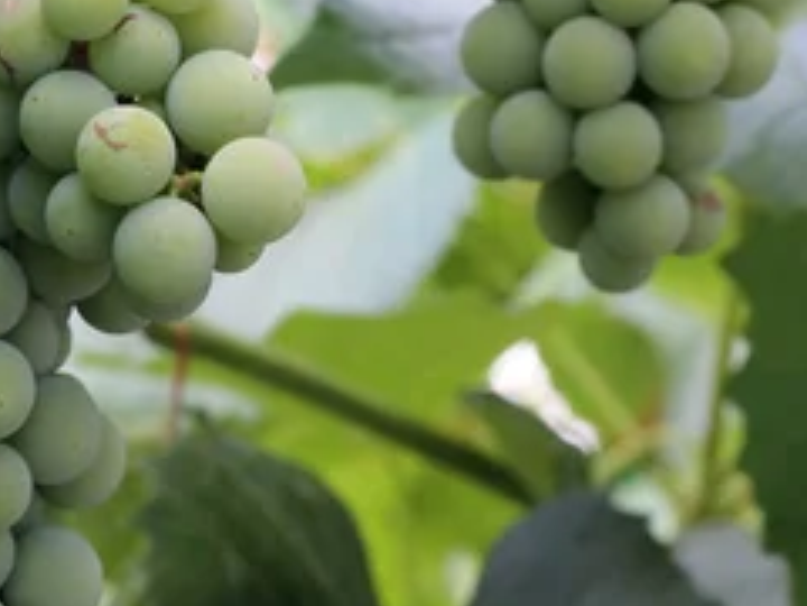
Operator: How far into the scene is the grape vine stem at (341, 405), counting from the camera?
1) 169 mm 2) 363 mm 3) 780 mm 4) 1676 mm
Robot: 3
